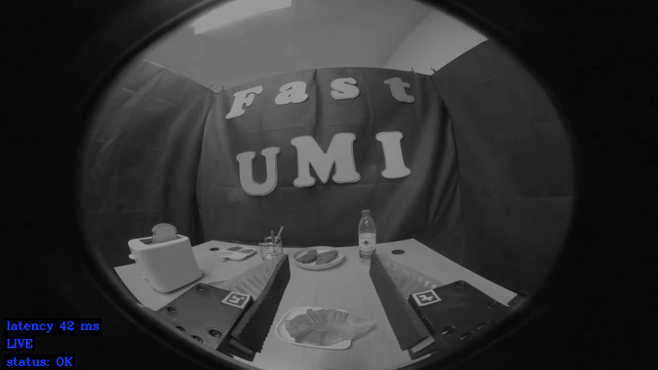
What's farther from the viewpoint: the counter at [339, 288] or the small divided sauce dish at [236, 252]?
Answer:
small divided sauce dish
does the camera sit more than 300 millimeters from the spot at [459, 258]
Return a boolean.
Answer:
True
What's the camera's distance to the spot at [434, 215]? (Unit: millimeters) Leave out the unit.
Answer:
865
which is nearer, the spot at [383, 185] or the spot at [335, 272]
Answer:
spot at [335, 272]
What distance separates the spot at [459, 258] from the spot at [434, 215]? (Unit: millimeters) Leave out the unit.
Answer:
421
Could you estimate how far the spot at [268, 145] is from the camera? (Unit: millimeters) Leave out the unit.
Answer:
981
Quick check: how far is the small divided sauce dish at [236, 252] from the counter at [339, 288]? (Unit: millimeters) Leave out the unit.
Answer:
560
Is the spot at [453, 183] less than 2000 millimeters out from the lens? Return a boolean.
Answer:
True
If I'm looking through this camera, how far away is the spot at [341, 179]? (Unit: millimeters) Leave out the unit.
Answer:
955
